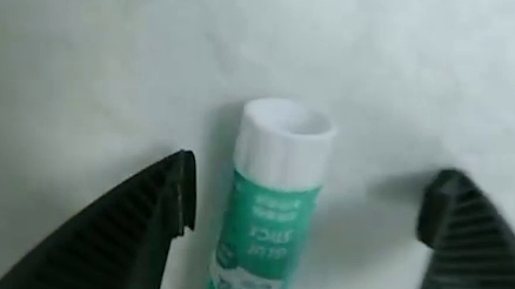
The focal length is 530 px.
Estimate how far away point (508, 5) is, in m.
0.120
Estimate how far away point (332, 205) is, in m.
0.147
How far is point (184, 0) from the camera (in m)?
0.129
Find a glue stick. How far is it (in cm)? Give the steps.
Pixel: (269, 227)
Endpoints: (219, 235), (299, 253)
Span in the image = √((299 − 219)² + (253 − 235)²) = 82 px
Real span ≈ 2.1 cm
Distance = focal length × real span ÷ span in the image = 530 × 2.1 ÷ 82 = 13.6 cm
